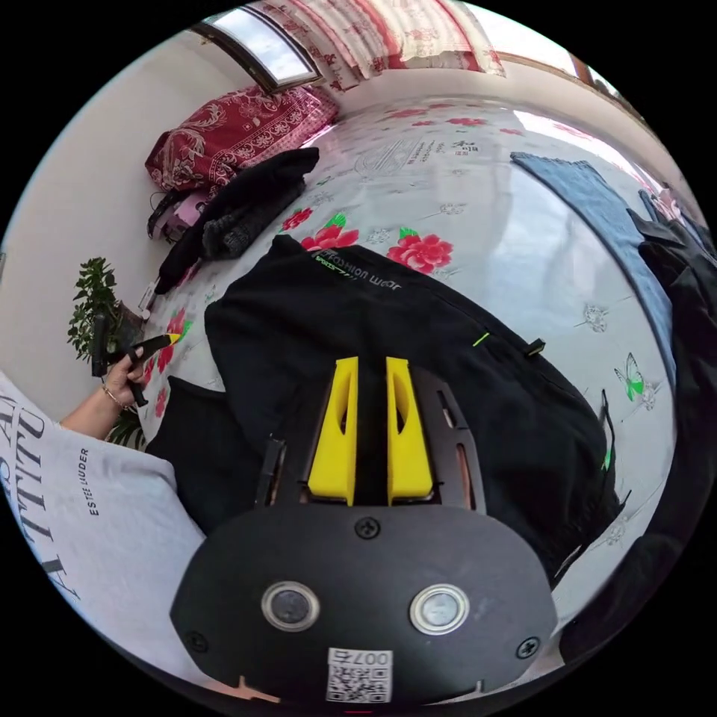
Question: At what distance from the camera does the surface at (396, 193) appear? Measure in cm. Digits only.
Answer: 34.0

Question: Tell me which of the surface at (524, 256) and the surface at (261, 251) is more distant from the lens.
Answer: surface at (261, 251)

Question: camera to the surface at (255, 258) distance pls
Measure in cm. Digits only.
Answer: 45.1

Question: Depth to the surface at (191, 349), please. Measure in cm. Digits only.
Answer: 44.9

